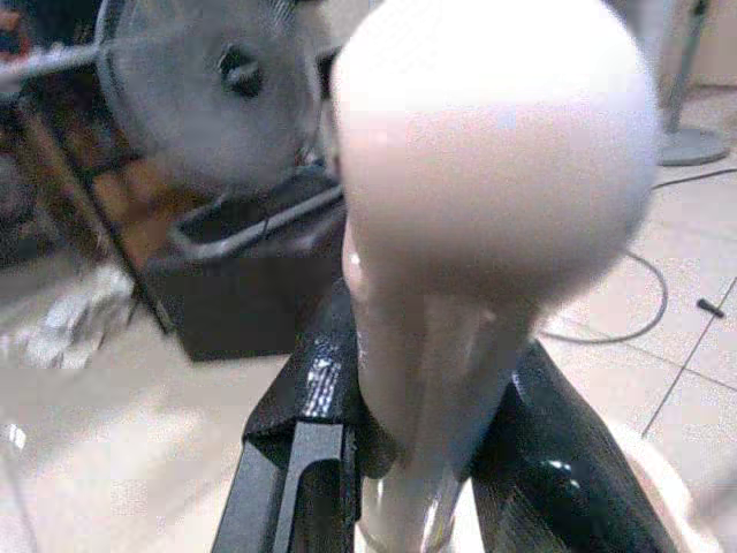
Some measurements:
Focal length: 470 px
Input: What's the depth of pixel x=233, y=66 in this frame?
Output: 0.822 meters
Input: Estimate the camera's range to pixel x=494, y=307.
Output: 0.056 meters
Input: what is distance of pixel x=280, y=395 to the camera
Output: 0.064 meters
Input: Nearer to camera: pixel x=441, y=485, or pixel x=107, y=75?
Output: pixel x=441, y=485
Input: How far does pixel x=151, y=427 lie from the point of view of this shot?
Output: 0.917 meters
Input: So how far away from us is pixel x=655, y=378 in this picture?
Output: 0.874 meters
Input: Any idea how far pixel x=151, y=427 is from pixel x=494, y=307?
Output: 1.016 meters
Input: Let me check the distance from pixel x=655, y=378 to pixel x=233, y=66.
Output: 0.961 meters
